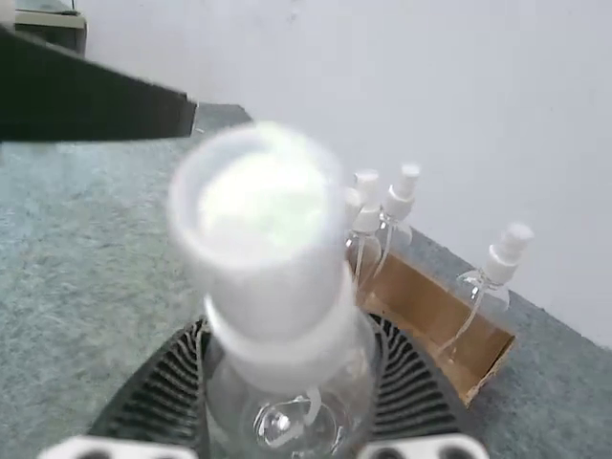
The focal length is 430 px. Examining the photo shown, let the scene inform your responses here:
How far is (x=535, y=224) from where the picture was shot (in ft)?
1.703

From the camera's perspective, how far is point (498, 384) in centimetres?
42.5

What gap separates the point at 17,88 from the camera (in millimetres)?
129

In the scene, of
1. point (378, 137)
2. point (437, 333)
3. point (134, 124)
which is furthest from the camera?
point (378, 137)

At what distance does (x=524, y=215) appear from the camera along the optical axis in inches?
20.72

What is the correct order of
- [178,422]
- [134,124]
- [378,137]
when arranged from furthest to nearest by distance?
[378,137] > [134,124] > [178,422]

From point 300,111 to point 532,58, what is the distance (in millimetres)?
392

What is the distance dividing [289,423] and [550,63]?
499 millimetres

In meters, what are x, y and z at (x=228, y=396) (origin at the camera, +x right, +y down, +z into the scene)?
(-0.021, 0.040, 0.104)

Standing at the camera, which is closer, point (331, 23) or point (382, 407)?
point (382, 407)

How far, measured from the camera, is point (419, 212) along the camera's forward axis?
0.642 m

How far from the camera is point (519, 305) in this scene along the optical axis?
0.531 m

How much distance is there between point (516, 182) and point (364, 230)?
0.872 feet

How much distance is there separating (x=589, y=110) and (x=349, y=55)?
0.344 meters

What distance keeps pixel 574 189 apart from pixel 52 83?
0.505 m

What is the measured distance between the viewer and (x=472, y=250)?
589 millimetres

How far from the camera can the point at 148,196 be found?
20.16 inches

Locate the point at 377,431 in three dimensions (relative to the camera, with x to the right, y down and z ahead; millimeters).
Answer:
(12, 40, 86)

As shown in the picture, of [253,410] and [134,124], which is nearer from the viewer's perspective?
[253,410]

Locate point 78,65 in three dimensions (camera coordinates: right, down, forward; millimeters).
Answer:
(-75, -53, 138)

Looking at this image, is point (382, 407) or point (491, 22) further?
point (491, 22)

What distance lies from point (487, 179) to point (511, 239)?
0.254 m

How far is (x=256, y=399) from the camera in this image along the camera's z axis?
0.103m
